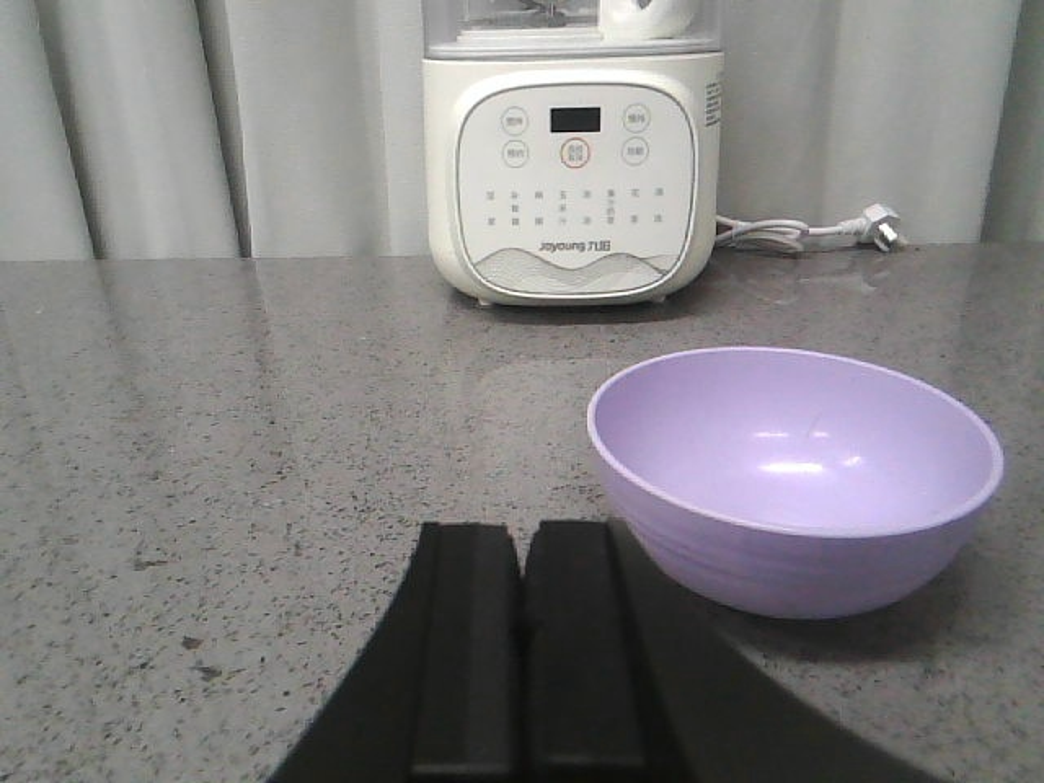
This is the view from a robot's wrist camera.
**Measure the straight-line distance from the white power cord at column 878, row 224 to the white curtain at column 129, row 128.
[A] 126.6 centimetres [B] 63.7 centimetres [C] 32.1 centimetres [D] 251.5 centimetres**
B

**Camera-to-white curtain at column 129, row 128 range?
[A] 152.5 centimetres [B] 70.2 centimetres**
B

